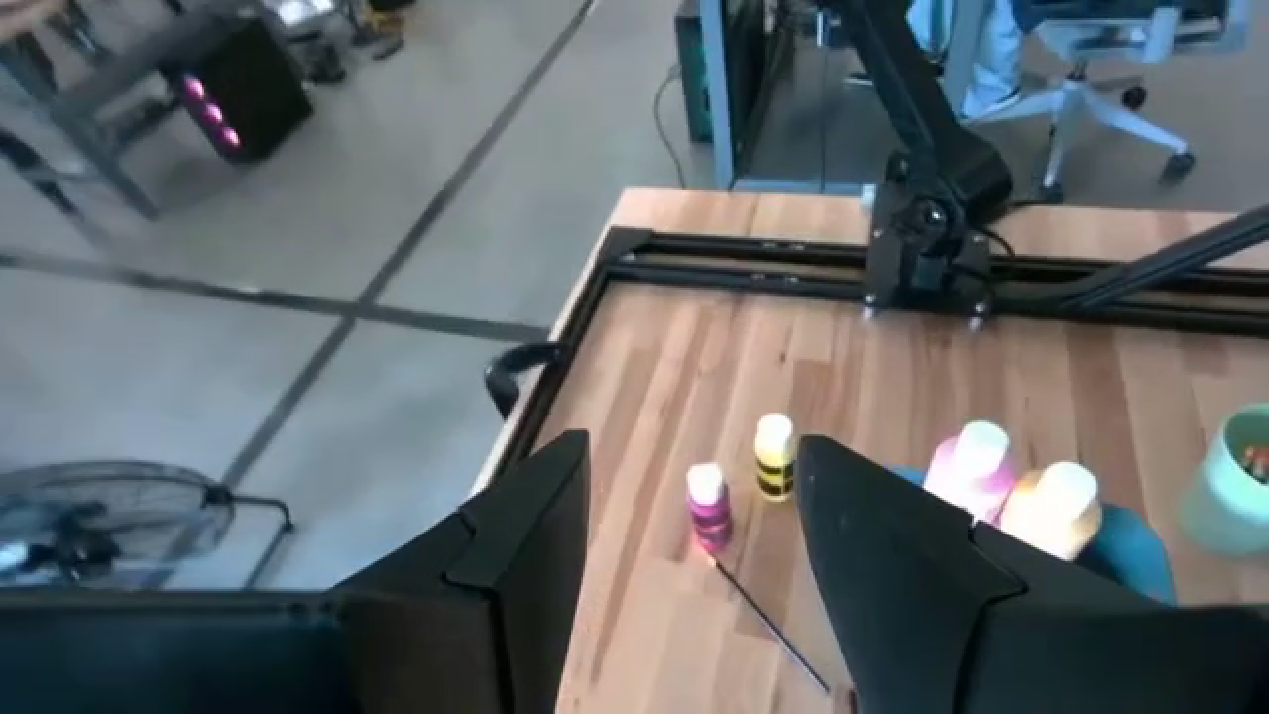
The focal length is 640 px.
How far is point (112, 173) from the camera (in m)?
2.625
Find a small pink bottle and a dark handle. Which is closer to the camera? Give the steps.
Small pink bottle: at (972, 476), depth ≈ 41.0 cm
Dark handle: at (530, 356), depth ≈ 69.6 cm
Compare the depths: 41.0 < 69.6
Closer: small pink bottle
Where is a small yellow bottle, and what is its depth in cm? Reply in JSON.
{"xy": [774, 443], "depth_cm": 51.6}
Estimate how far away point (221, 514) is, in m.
1.434
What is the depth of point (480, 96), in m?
2.990
